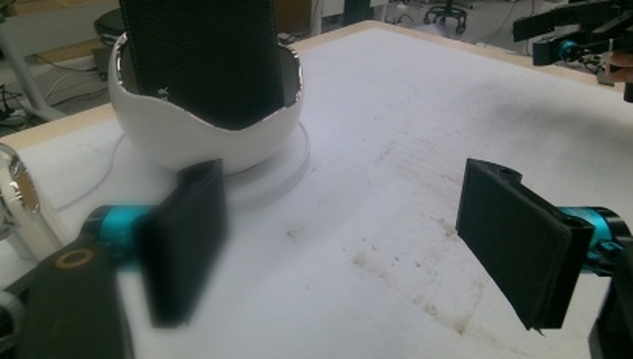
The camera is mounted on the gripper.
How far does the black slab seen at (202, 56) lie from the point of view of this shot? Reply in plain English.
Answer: I'd say 8.9 in.
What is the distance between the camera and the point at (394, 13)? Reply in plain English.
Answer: It's 123.0 in away.
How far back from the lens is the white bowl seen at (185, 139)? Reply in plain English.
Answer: Looks like 8.2 in.
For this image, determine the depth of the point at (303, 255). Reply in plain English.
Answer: The camera is 9.0 in from the point at (303, 255).
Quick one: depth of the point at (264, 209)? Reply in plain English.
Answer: Close to 10.2 in.
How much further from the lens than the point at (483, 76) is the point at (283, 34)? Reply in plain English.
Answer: I'd say 86.0 in.
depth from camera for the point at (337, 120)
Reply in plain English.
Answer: That's 14.4 in.
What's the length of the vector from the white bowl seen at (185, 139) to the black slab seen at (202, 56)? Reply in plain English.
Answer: I'd say 2.4 in.
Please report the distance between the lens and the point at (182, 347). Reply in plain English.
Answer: Roughly 7.0 in.
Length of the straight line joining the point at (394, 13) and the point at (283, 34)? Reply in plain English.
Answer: About 45.9 in apart.
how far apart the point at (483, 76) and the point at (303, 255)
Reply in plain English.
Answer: I get 16.1 in.
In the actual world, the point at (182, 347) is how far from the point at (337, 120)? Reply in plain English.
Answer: I get 10.2 in.
